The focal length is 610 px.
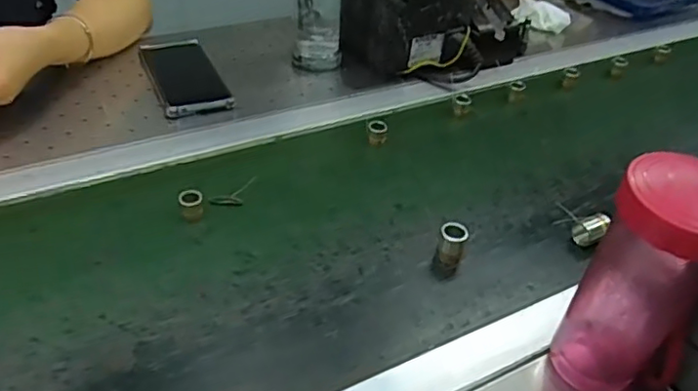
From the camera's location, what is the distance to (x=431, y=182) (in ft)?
2.01

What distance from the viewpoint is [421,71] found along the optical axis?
780mm

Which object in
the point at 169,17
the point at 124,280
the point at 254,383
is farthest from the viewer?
the point at 169,17

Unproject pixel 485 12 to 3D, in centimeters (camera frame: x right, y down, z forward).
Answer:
(18.6, -25.0, 82.6)

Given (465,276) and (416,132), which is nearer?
(465,276)

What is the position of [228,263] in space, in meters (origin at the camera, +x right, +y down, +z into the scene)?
(-0.098, 0.056, 0.497)

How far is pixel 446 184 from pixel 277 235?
191 millimetres

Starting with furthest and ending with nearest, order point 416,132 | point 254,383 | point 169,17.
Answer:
point 169,17
point 416,132
point 254,383

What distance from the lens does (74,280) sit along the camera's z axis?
468 mm

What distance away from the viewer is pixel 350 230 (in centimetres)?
54.0

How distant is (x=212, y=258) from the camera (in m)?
0.50

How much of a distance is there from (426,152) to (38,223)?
0.38 m

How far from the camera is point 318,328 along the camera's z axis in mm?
456

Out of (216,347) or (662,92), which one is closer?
(216,347)

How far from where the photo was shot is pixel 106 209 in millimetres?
533

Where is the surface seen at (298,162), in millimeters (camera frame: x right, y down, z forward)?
(-51, -34, 614)

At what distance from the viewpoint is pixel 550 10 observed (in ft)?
3.10

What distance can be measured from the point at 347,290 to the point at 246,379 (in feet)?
0.37

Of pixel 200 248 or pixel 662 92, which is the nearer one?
pixel 200 248

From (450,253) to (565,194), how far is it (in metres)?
0.18

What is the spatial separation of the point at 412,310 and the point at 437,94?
353 millimetres

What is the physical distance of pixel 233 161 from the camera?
0.60 metres

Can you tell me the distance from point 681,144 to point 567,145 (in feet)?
0.57
